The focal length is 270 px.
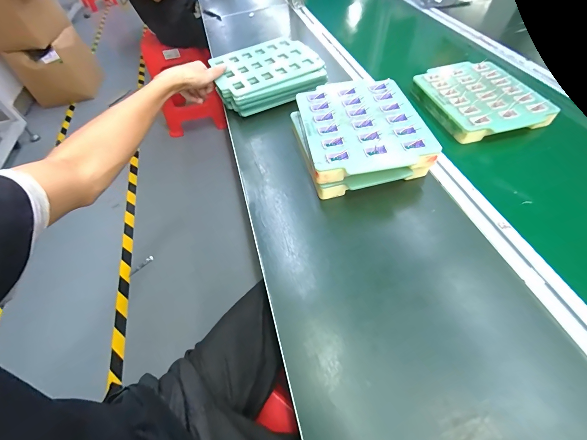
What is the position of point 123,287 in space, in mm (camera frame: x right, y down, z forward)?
(-724, 286, 1150)

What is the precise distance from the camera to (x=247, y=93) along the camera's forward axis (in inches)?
20.77

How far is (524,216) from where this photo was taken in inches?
18.85

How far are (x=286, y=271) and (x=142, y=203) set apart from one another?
52.20 inches

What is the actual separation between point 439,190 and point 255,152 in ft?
1.033

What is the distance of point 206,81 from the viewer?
53.0cm

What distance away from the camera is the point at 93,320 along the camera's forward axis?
1.043m

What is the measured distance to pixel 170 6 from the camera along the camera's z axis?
127.6 centimetres

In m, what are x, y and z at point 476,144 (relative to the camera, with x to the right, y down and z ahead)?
(0.350, -0.145, 0.516)

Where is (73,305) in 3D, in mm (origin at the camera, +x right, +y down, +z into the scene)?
(-854, 332, 1047)

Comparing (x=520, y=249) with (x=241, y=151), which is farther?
(x=241, y=151)

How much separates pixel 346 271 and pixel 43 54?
250.3 cm

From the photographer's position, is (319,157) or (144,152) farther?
(144,152)

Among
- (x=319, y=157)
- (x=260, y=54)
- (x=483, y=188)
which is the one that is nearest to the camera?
(x=319, y=157)

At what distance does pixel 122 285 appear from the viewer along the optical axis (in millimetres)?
1154

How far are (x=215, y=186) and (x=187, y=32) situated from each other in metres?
0.843

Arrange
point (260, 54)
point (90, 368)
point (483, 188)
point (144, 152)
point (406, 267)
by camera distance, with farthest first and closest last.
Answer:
1. point (144, 152)
2. point (90, 368)
3. point (260, 54)
4. point (483, 188)
5. point (406, 267)

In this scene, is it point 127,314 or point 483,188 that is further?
point 127,314

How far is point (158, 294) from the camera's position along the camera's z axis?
114.2cm

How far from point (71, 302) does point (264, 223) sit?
1.093m

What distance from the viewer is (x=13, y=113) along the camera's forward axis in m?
1.811

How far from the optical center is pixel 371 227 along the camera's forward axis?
38.6 cm

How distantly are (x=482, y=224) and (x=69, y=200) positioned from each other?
1.757 ft
